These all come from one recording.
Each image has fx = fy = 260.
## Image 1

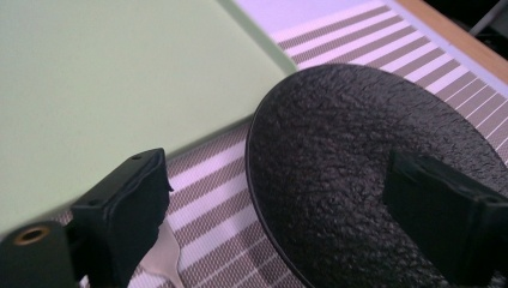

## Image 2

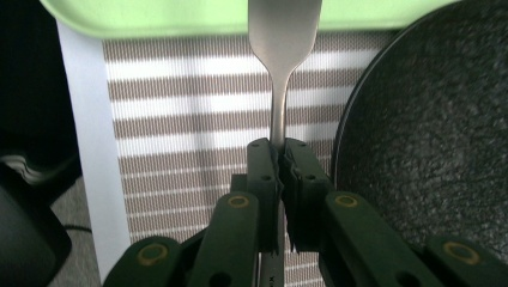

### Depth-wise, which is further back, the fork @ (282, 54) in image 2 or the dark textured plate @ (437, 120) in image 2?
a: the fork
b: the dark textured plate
b

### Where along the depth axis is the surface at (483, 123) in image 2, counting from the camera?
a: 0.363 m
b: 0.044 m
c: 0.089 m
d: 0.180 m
d

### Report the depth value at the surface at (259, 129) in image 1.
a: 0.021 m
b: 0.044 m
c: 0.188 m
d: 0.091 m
c

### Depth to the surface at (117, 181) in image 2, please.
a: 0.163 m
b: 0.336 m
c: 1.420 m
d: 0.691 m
a

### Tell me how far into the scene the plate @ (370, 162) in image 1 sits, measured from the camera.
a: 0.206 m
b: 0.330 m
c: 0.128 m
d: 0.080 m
a

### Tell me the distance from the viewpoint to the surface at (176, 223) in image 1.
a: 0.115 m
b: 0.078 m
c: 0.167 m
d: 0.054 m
c

